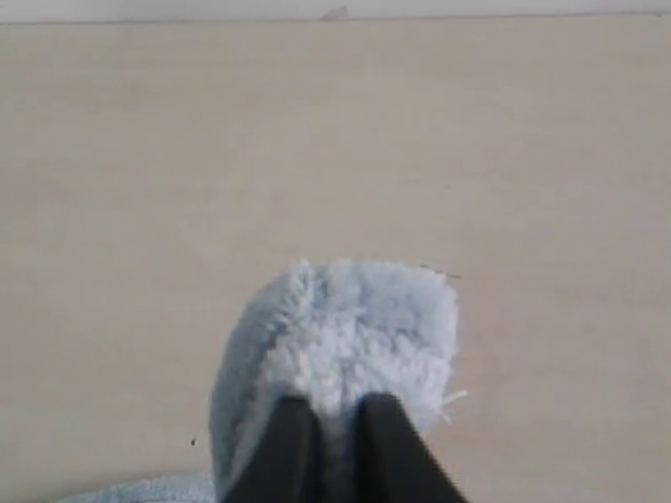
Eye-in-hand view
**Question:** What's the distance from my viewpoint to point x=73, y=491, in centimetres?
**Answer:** About 37.0 centimetres.

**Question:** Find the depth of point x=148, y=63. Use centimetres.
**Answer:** About 61.4 centimetres.

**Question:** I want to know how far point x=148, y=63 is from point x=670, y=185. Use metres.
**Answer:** About 0.372 metres.

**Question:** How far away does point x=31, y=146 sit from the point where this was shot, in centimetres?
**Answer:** About 56.1 centimetres.

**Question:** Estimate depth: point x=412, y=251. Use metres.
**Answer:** About 0.441 metres.

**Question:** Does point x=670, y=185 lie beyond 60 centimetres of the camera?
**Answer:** No.

